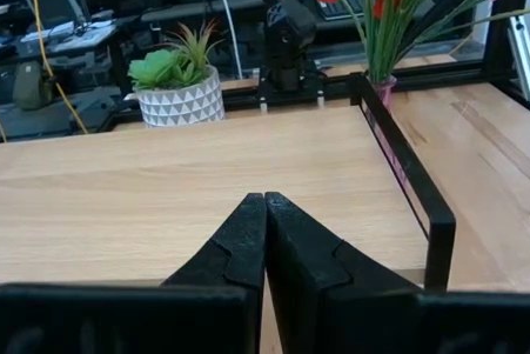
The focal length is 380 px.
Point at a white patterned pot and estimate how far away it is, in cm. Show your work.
Pixel: (175, 107)
Opposite edges: (140, 107), (221, 91)
Size in the image = √((221 − 140)² + (107 − 91)²) = 83 px
True size ≈ 12.7 cm
Depth = focal length × true size / size in the image = 380 × 12.7 / 83 = 58.1 cm
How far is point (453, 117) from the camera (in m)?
0.605
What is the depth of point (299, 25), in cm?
64.9
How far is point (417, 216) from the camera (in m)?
0.217
